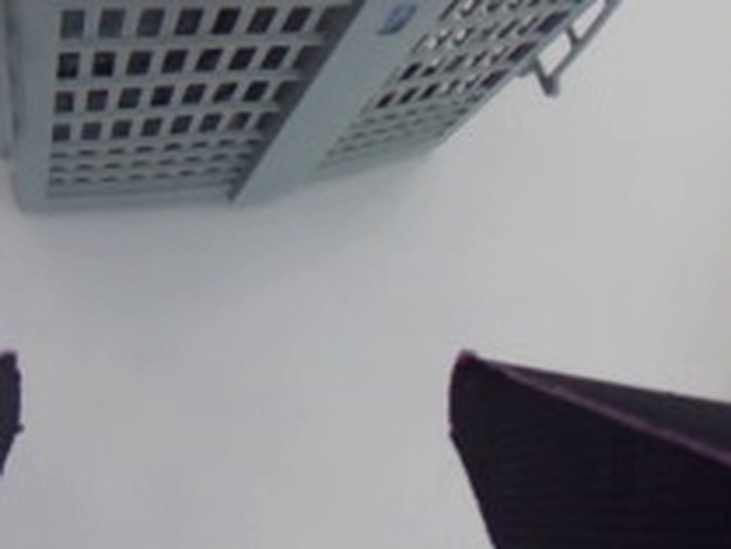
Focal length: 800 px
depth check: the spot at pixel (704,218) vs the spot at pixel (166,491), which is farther spot at pixel (704,218)
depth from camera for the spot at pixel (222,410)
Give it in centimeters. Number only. 22.0
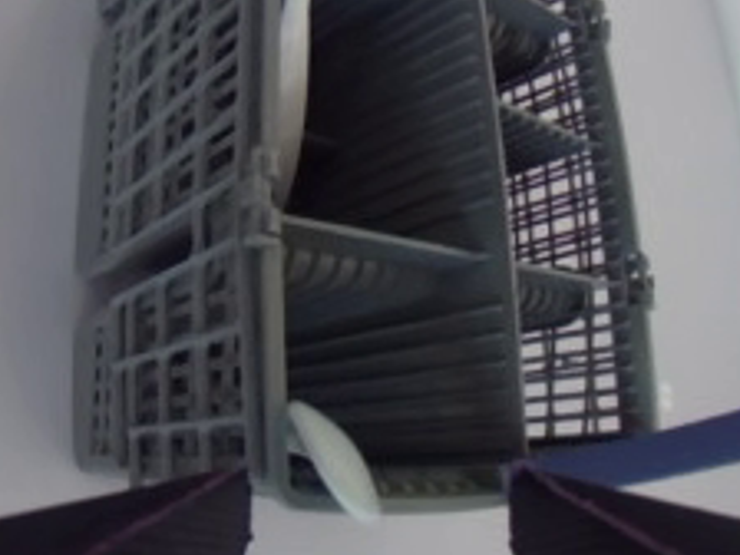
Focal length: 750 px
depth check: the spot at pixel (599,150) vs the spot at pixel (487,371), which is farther spot at pixel (599,150)
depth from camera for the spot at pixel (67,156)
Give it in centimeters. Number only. 24.0
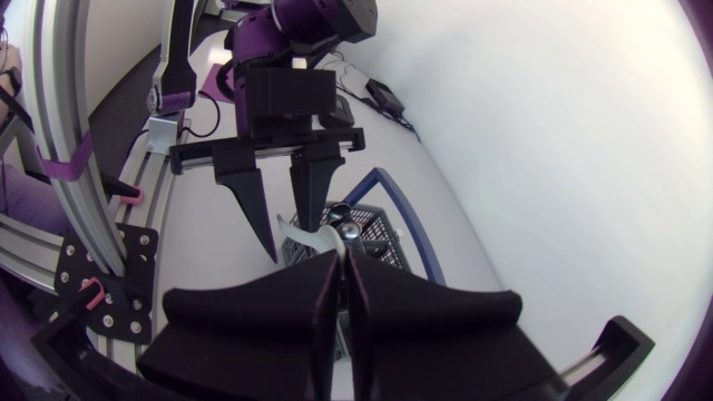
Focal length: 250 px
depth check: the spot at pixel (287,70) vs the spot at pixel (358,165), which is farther spot at pixel (358,165)
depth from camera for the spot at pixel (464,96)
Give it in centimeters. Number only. 92.3
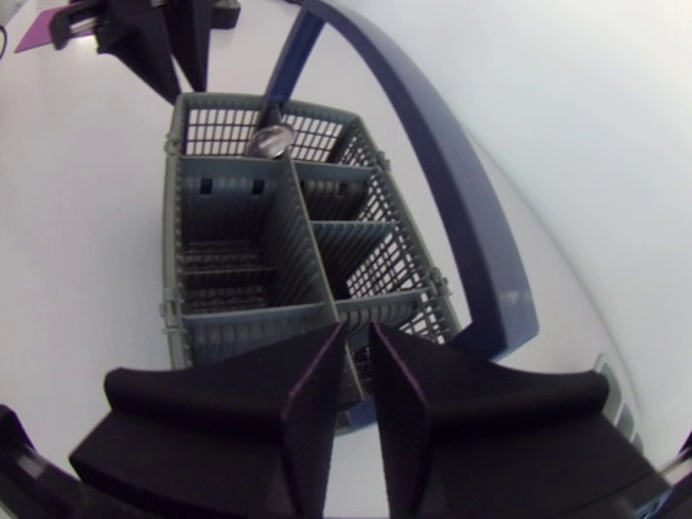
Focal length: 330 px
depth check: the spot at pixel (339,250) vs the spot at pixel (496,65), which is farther spot at pixel (496,65)
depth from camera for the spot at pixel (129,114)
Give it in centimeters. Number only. 30.4
